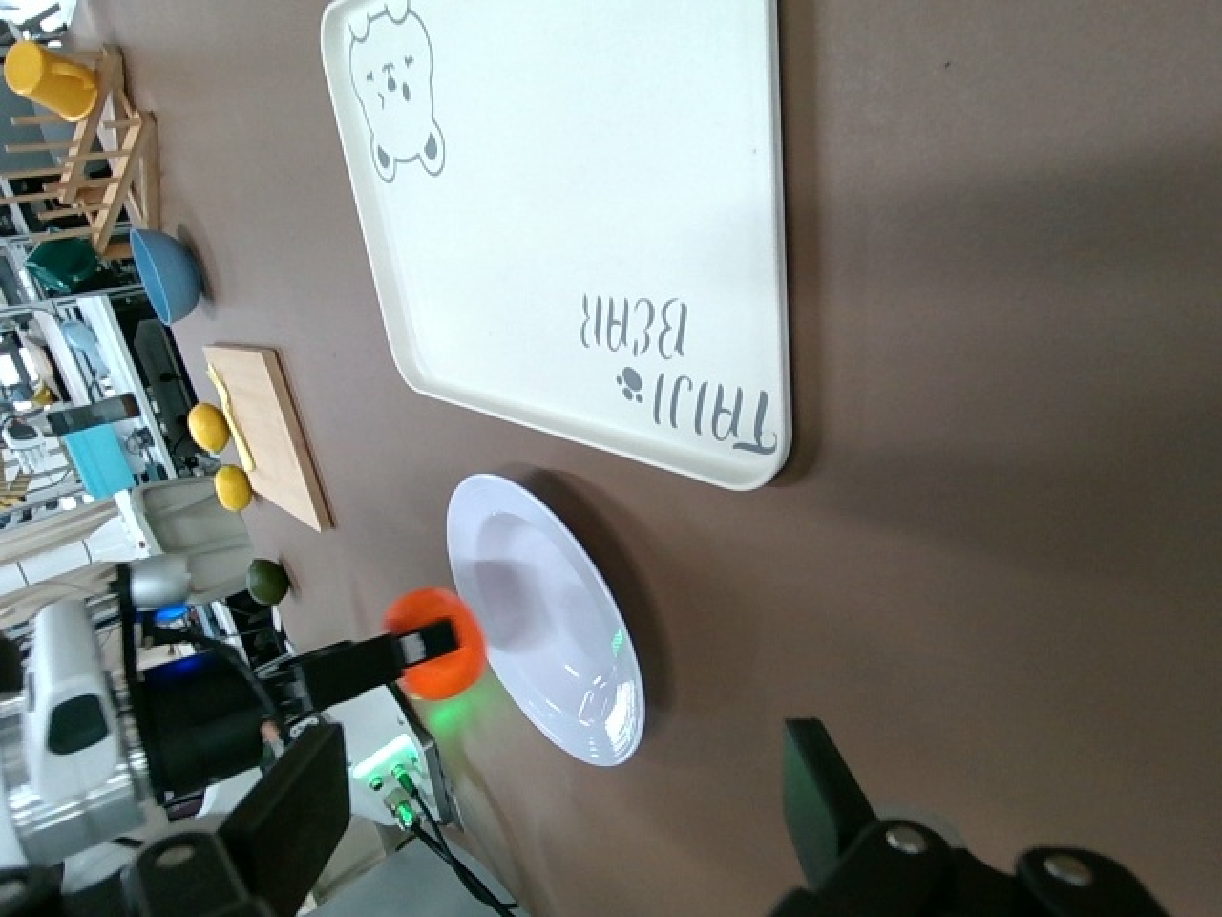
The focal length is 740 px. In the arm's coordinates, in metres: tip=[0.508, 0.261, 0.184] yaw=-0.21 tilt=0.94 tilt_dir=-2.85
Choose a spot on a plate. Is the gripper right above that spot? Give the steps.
Plate: pixel (556, 619)
Going straight down, the gripper lands at: (965, 462)
Error right in the picture ≈ -0.248 m
Error up in the picture ≈ -0.231 m
Picture right, in the arm's axes = (cos(yaw), sin(yaw)) = (cos(-0.21), sin(-0.21)) = (0.978, -0.208)
Picture up, in the arm's axes = (-sin(yaw), cos(yaw)) = (0.208, 0.978)
Move = error right × picture right + error up × picture up = -0.248 × (0.978, -0.208) + (-0.231) × (0.208, 0.978) = (-0.291, -0.174) m
New position = tip + move = (0.508, 0.261) + (-0.291, -0.174) = (0.217, 0.087) m
Length of the move = √((-0.291)² + (-0.174)²) = 0.339 m
Lined up (within 0.02 m)? 0.339 ≥ 0.02, so no
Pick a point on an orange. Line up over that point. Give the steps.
Orange: pixel (442, 677)
Going straight down, the gripper lands at: (965, 462)
Error right in the picture ≈ -0.298 m
Error up in the picture ≈ -0.279 m
Picture right, in the arm's axes = (cos(yaw), sin(yaw)) = (cos(-0.21), sin(-0.21)) = (0.978, -0.208)
Picture up, in the arm's axes = (-sin(yaw), cos(yaw)) = (0.208, 0.978)
Move = error right × picture right + error up × picture up = -0.298 × (0.978, -0.208) + (-0.279) × (0.208, 0.978) = (-0.349, -0.211) m
New position = tip + move = (0.508, 0.261) + (-0.349, -0.211) = (0.159, 0.050) m
Length of the move = √((-0.349)² + (-0.211)²) = 0.408 m
Lined up before moving (within 0.02 m)? 0.408 ≥ 0.02, so no
